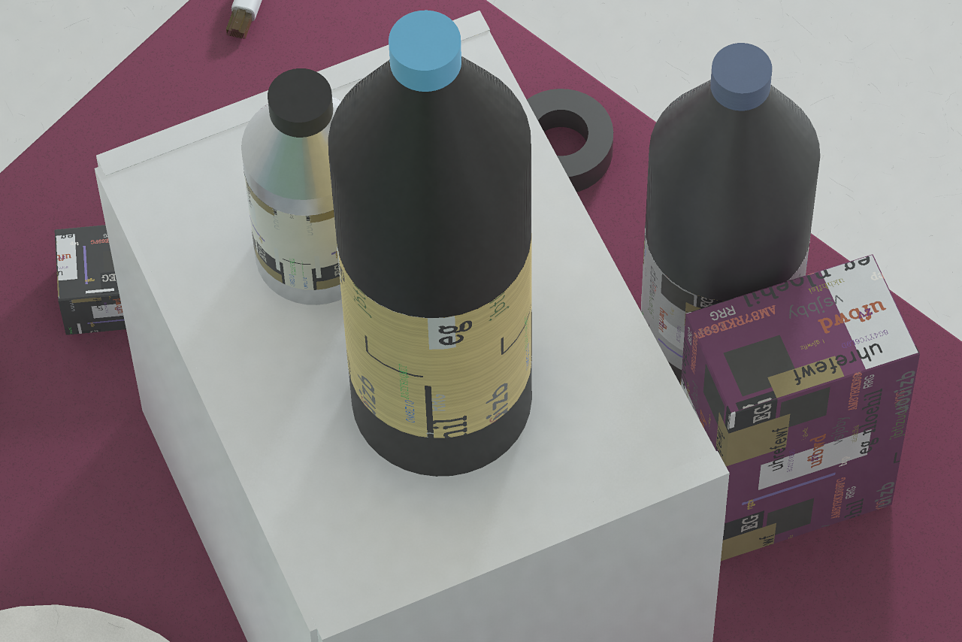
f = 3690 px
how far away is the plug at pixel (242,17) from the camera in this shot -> approx. 7.2 feet
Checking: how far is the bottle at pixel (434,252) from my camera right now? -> approx. 5.2 feet
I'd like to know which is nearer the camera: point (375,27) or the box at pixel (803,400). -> the box at pixel (803,400)
